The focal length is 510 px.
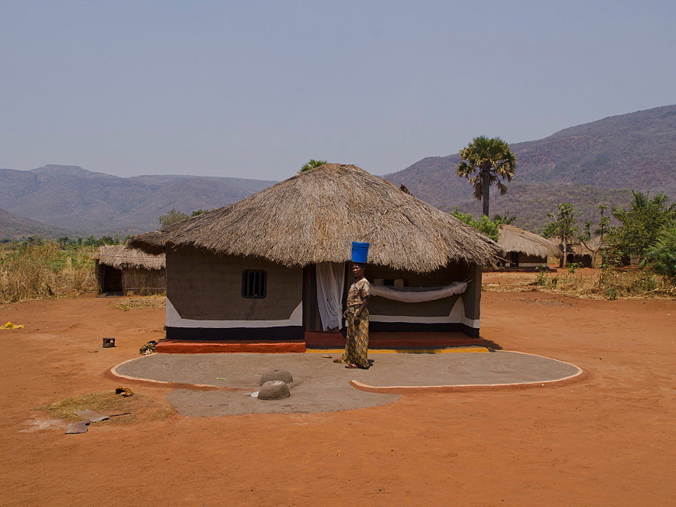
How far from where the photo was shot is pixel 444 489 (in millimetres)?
4070

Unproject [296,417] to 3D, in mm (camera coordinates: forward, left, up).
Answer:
(5846, 473, -1870)

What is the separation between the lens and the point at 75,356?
10.1m

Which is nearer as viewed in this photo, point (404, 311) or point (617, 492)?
point (617, 492)

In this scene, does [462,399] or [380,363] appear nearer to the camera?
[462,399]

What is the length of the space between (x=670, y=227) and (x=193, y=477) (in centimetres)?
2412

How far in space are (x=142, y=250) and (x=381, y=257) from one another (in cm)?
507

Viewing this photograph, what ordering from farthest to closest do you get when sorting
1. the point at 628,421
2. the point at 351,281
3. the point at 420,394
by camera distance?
the point at 351,281
the point at 420,394
the point at 628,421

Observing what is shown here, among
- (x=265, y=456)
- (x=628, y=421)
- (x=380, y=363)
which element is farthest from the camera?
(x=380, y=363)

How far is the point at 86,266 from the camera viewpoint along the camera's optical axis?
2310 centimetres

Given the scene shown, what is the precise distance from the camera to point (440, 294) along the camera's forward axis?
10640 millimetres

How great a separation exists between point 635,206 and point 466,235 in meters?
25.5

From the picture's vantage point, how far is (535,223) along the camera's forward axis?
66571 mm

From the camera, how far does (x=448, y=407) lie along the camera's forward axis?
6.32 m

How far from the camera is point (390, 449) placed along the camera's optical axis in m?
4.88

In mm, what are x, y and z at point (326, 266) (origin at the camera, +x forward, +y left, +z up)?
(10561, 242, -268)

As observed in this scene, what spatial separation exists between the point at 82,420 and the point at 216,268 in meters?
4.77

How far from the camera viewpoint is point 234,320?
10277 mm

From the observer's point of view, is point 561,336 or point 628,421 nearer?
point 628,421

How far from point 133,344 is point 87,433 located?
21.4ft

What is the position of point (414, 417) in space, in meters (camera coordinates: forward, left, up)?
(5.88, -0.88, -1.88)

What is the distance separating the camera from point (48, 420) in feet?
19.0

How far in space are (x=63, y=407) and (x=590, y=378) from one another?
24.7 feet
